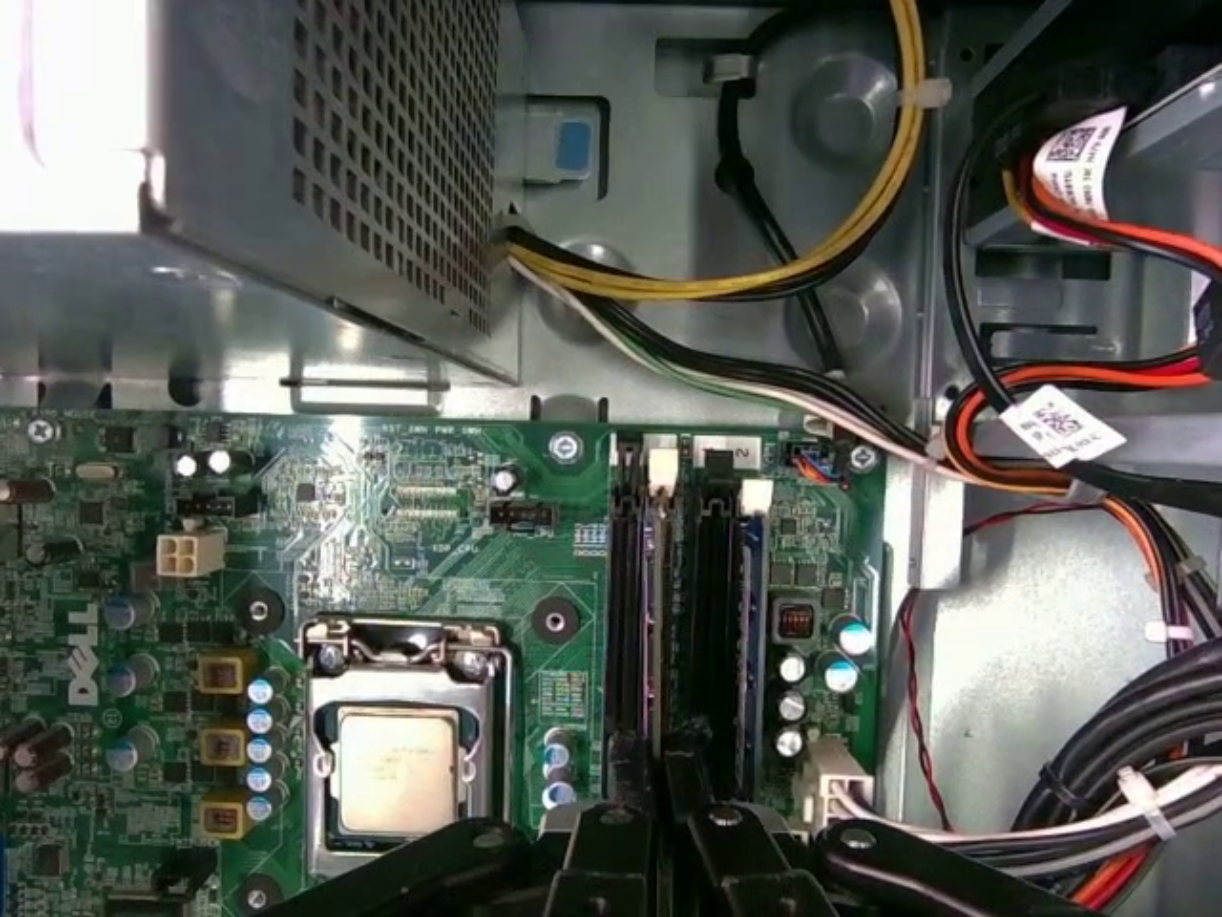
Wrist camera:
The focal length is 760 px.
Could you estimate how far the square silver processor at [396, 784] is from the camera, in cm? 18.6cm.
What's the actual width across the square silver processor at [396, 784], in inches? 1.2in.
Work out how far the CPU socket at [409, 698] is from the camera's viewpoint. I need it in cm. 18.5cm.
